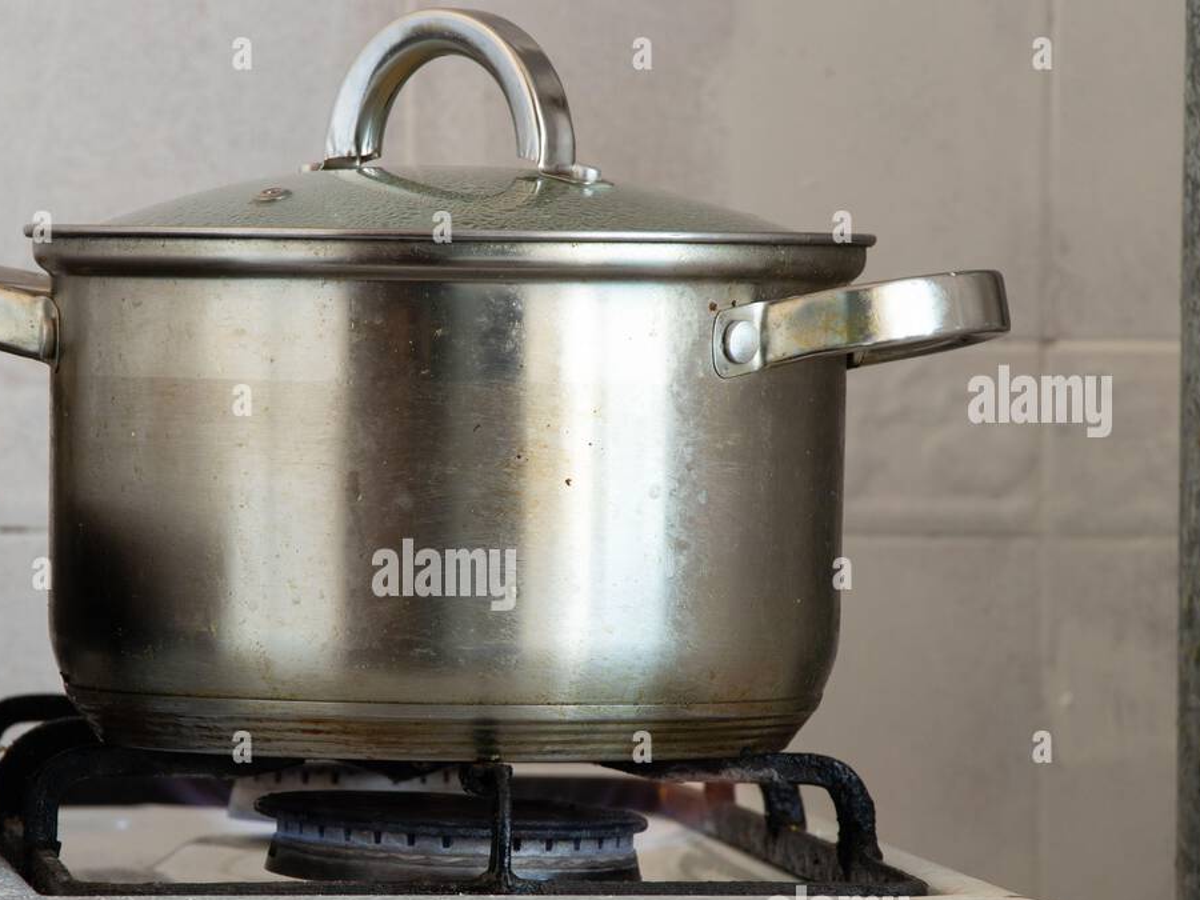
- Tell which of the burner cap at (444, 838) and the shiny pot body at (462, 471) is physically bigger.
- the shiny pot body
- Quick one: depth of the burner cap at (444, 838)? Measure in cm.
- 89.3 cm
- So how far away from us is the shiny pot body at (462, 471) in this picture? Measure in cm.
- 84.5 cm
